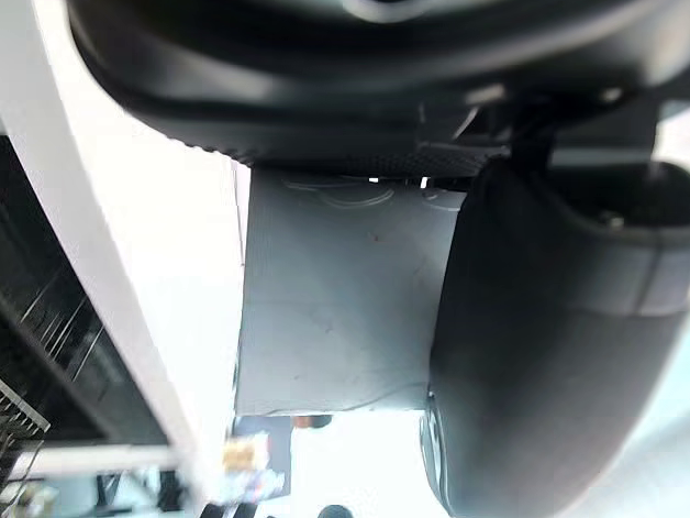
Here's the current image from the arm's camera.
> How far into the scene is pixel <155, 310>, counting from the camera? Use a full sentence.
Looking through the camera, pixel <155, 310> is about 35.8 cm away.
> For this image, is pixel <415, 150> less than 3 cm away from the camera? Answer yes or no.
No.
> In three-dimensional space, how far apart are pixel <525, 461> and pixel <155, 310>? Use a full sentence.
The actual distance between pixel <525, 461> and pixel <155, 310> is close to 38.3 cm.
